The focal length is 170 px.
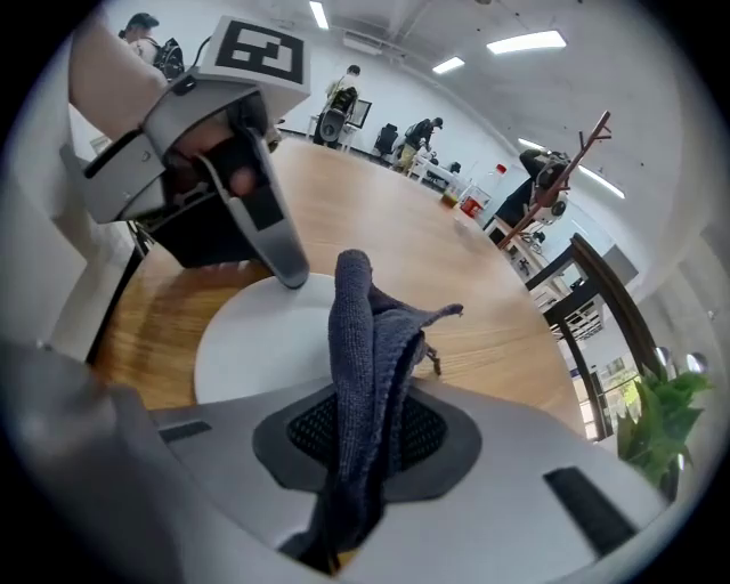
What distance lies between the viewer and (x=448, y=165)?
4291 millimetres

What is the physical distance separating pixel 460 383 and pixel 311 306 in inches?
6.18

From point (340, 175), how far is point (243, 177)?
353 millimetres

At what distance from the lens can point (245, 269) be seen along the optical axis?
0.134 metres

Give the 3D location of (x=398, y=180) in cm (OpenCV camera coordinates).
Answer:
(9.8, -36.4, 51.3)

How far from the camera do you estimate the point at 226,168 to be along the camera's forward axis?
0.203ft

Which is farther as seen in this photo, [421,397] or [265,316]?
[265,316]

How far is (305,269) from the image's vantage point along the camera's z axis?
0.424 feet

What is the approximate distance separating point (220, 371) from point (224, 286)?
6.8 cm

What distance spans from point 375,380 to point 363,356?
0.50 inches

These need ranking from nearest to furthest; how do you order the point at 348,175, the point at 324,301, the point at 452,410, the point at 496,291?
the point at 452,410, the point at 324,301, the point at 496,291, the point at 348,175

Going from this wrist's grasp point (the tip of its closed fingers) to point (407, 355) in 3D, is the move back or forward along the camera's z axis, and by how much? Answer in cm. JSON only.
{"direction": "back", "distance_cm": 2.9}

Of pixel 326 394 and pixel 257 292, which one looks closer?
pixel 326 394

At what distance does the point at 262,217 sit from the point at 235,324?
0.244 ft

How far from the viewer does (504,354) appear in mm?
200

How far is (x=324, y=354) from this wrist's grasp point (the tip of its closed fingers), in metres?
0.029

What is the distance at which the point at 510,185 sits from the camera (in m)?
3.708

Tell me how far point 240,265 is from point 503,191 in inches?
247.80

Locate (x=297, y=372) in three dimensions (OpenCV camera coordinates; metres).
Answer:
(-0.048, 0.055, 0.105)

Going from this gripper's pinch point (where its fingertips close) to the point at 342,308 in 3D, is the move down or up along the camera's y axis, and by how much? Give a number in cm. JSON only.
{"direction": "up", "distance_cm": 4.4}

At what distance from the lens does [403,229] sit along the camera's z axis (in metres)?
0.290

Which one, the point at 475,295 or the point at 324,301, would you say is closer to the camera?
the point at 324,301

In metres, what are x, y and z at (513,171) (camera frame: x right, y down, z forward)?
(4.231, -3.480, 3.561)

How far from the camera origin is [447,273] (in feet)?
0.849

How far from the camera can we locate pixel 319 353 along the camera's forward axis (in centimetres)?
11.9

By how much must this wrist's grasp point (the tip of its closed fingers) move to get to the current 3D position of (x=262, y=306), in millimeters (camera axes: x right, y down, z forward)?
(-72, -41, 10)

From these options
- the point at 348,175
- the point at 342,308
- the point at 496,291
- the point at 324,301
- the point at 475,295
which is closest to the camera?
the point at 342,308
